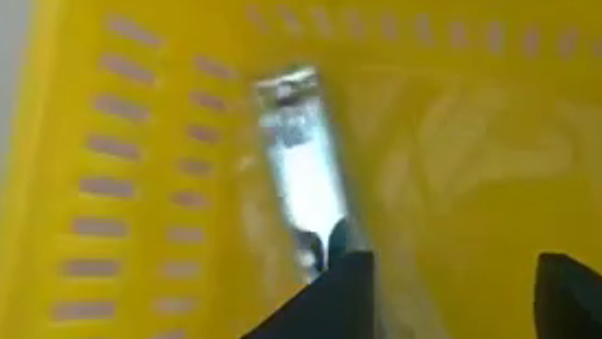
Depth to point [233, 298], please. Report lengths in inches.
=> That's 6.1in.
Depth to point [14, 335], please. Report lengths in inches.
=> That's 4.6in.
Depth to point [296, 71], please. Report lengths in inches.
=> That's 6.0in.
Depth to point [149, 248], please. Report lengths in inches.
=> That's 5.5in.
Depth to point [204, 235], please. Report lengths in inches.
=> That's 6.0in.
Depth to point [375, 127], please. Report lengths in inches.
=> That's 6.0in.
